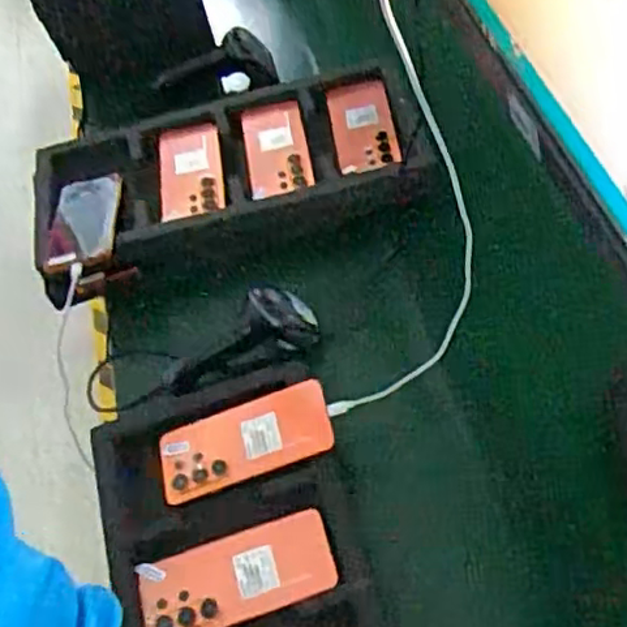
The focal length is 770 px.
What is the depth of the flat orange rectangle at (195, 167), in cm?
99.4
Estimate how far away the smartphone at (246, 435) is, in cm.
75.4
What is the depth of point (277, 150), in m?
1.01
